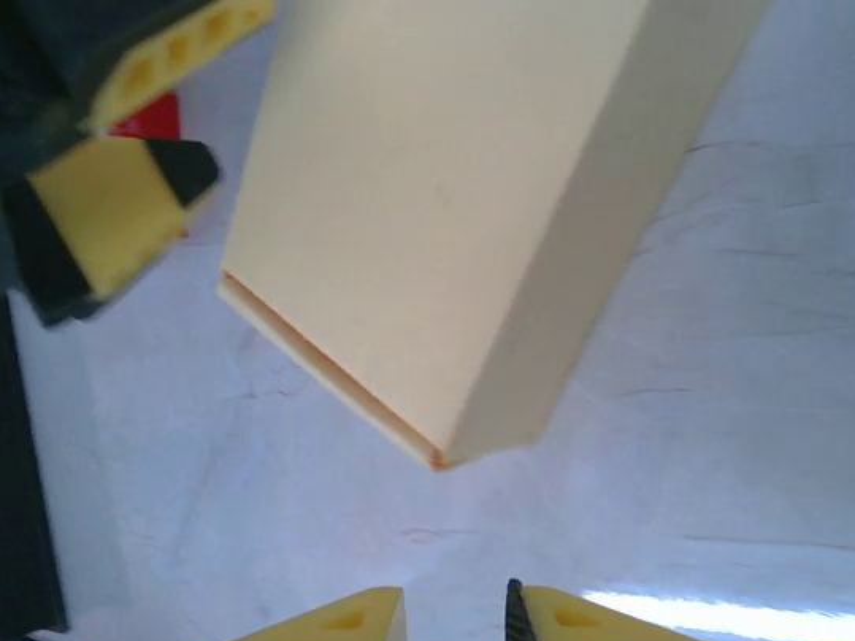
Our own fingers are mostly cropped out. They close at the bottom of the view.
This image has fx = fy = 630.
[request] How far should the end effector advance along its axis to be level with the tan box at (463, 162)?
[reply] Roughly 77mm ahead of the tips.
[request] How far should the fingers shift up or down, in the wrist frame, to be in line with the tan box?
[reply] I'd say 55mm up.
